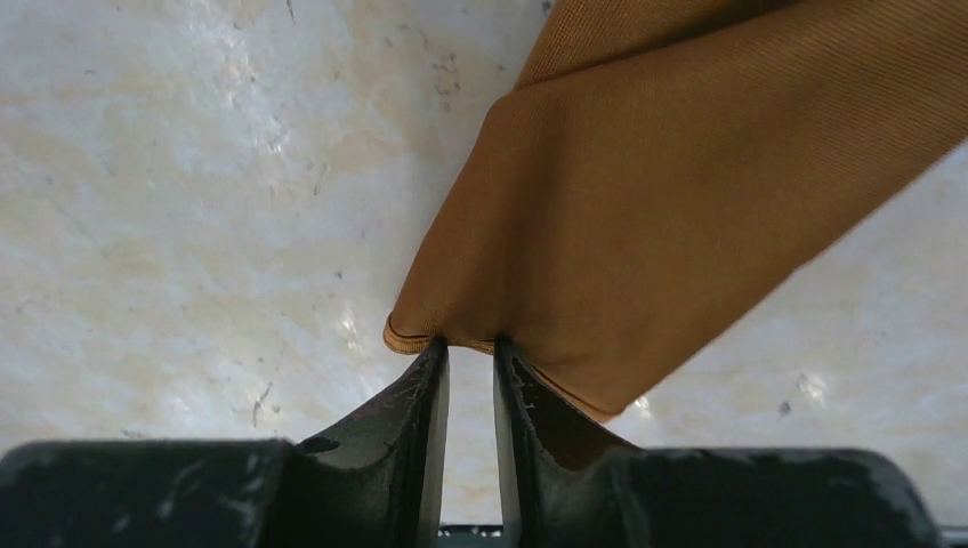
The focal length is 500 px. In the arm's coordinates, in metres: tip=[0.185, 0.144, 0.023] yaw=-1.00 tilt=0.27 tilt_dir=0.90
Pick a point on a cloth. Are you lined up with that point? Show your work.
Cloth: pixel (710, 126)
Where the gripper would land: (472, 333)
Offset right in the picture ≈ 0.054 m
Offset up in the picture ≈ 0.068 m
Picture right, in the arm's axes = (cos(yaw), sin(yaw)) = (cos(-1.00), sin(-1.00)) = (0.540, -0.841)
Picture up, in the arm's axes = (-sin(yaw), cos(yaw)) = (0.841, 0.540)
Move = offset right × picture right + offset up × picture up = 0.054 × (0.540, -0.841) + 0.068 × (0.841, 0.540) = (0.086, -0.009) m
New position = tip + move = (0.185, 0.144) + (0.086, -0.009) = (0.271, 0.135) m
Length of the move = √(0.086² + (-0.009)²) = 0.086 m
Lined up (within 0.02 m)? 0.086 ≥ 0.02, so no
